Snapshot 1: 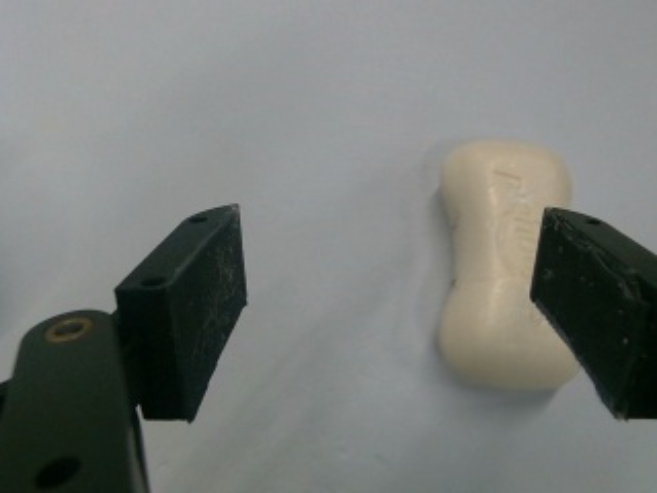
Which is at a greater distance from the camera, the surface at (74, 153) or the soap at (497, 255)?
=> The surface at (74, 153) is deeper.
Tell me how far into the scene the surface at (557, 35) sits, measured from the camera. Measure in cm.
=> 21.4 cm from the camera.
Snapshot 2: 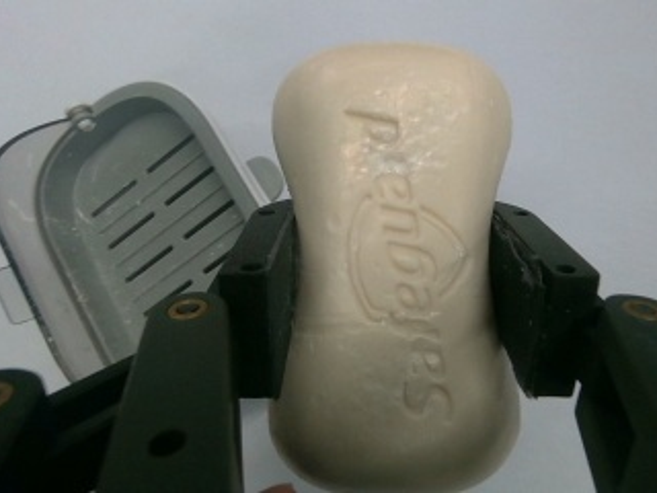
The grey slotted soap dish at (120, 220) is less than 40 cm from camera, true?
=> Yes
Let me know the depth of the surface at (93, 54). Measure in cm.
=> It's about 23.5 cm away.
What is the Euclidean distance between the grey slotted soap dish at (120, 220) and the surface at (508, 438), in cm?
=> Looks like 16.7 cm.
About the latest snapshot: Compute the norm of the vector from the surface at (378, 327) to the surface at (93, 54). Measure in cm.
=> ~22.7 cm
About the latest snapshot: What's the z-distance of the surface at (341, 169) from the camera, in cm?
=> 8.9 cm from the camera.
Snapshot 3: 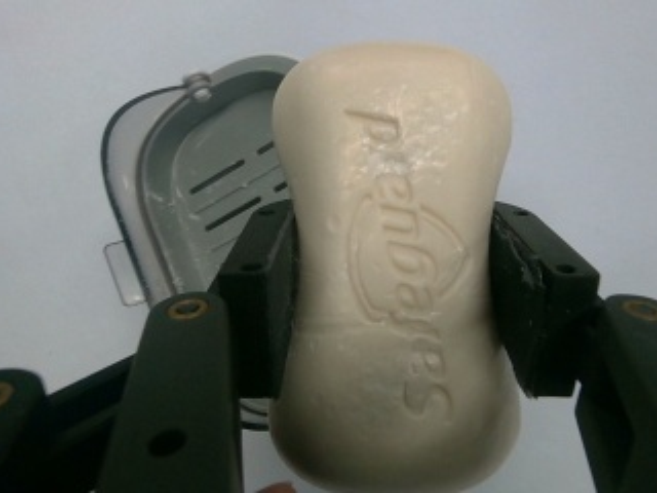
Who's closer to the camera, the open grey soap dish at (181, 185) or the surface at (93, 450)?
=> Closer: the surface at (93, 450)
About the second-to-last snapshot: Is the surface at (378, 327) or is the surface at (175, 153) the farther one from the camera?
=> The surface at (175, 153), I'd say.
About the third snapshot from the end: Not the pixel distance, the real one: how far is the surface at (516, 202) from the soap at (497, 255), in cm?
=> About 2.2 cm, straight-line.
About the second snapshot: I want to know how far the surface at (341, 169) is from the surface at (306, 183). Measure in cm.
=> It comes to 0.8 cm.
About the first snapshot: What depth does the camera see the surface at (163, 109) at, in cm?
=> 20.3 cm.
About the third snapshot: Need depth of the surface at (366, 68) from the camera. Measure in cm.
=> Estimated at 9.1 cm.
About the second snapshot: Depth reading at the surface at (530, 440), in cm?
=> 18.9 cm.
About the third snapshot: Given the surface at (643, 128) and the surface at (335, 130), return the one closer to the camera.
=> Looks like the surface at (335, 130).
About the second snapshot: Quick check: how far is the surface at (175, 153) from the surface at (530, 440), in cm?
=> About 19.5 cm apart.
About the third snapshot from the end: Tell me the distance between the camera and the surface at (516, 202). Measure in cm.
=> 15.6 cm or so.
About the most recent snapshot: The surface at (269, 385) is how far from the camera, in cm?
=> I'd say 8.2 cm.
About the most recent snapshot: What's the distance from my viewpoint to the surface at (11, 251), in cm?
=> About 19.8 cm.
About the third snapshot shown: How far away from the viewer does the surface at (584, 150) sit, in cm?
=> 20.1 cm.
